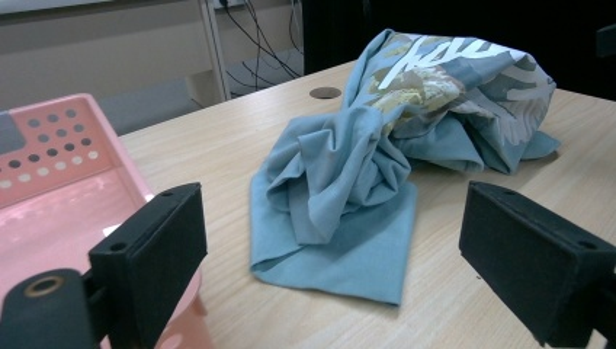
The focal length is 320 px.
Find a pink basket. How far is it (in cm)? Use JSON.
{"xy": [73, 186], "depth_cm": 32.2}
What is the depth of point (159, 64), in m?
1.436
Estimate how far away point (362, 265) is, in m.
0.214
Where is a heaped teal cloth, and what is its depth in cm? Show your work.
Pixel: (448, 96)
Edges: (274, 283), (510, 48)
Size in pixels = √((510 - 274)² + (283 - 48)²) = 333 px
Real size ≈ 24.6 cm
Depth = focal length × real size / size in pixels = 320 × 24.6 / 333 = 23.6 cm
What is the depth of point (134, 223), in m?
0.072
